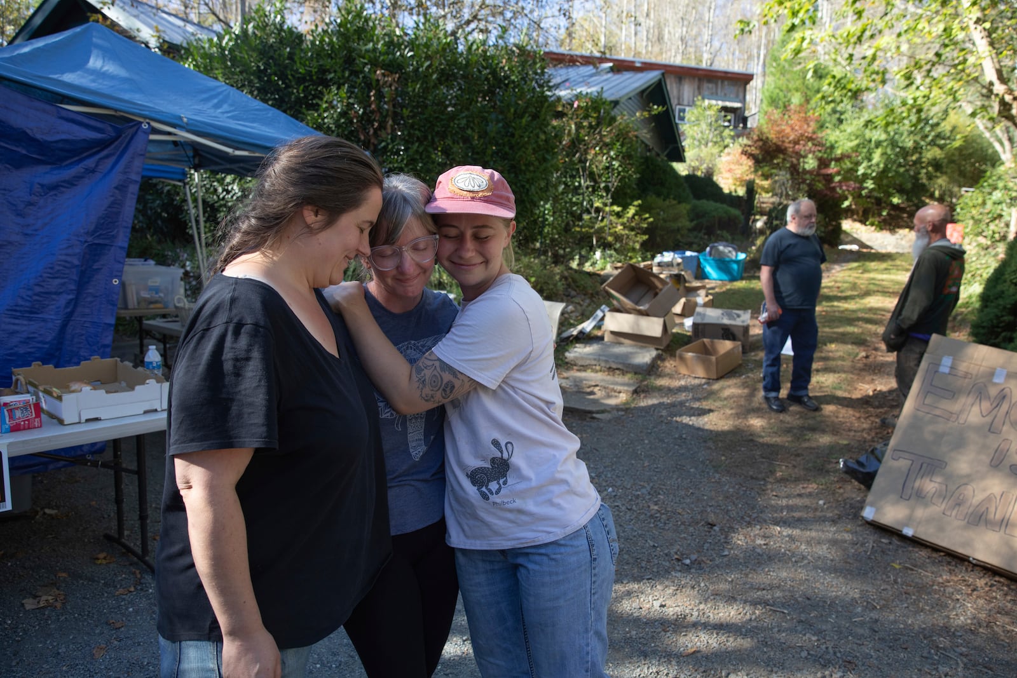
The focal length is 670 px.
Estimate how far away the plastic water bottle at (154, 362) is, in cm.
378.3
